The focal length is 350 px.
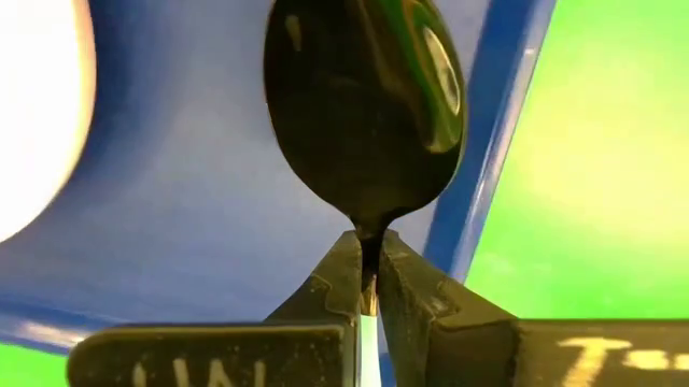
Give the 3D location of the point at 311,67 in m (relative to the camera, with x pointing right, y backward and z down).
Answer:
(-0.008, -0.093, -0.033)

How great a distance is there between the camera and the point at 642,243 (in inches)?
7.68

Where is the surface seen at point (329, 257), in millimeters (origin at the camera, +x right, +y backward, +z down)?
(-3, -85, 16)

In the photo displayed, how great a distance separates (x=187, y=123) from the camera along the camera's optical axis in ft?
0.641

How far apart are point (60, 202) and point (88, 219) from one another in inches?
0.81

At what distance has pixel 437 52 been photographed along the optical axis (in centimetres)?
8.9

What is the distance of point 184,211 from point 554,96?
217mm

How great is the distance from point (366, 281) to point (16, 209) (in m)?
0.207

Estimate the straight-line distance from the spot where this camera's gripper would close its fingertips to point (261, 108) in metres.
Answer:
0.111

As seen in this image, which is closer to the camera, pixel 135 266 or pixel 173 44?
pixel 173 44

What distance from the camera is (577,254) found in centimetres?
20.2

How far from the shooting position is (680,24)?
0.522 ft

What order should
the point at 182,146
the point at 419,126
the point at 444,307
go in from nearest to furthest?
the point at 444,307, the point at 419,126, the point at 182,146

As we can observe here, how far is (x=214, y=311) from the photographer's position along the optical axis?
24.0 cm

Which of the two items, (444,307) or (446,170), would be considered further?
(446,170)

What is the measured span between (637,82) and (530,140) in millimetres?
54

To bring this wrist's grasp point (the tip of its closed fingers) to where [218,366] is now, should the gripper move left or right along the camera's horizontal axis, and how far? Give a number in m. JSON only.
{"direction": "left", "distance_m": 0.023}

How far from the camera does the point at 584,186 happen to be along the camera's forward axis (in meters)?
0.189

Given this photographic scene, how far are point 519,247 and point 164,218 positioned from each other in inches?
8.59

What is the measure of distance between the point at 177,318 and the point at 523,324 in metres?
0.266

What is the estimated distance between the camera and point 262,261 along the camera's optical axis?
0.712 ft

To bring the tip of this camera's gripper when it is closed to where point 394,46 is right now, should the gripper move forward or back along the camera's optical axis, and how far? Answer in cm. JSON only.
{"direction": "back", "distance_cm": 2.1}

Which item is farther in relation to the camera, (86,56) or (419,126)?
(86,56)

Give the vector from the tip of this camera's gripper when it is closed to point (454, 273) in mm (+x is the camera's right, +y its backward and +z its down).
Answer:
(56, -96, 31)

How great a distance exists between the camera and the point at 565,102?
176mm

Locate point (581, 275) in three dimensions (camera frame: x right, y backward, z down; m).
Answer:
(0.143, -0.206, 0.051)

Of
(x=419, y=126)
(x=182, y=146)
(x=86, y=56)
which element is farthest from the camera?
(x=182, y=146)
